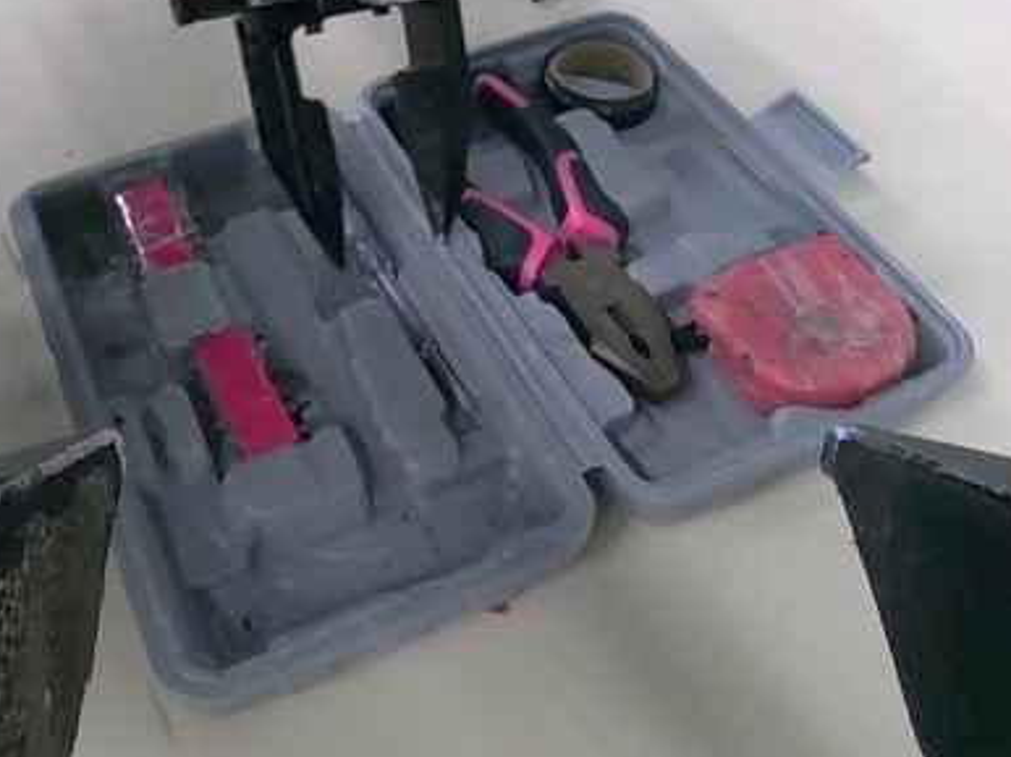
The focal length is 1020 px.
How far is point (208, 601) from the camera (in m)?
0.26
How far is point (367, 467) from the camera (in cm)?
28.2
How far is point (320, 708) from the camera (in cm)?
25.2
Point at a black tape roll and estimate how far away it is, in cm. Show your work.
Location: (601, 64)
Endpoints: (549, 59), (655, 99)
Span in pixels = √((655 - 549)² + (99 - 59)²) = 113 px
Real span ≈ 4.2 cm
Distance from the camera = focal length × real span / span in pixels = 1020 × 4.2 / 113 = 37.9 cm
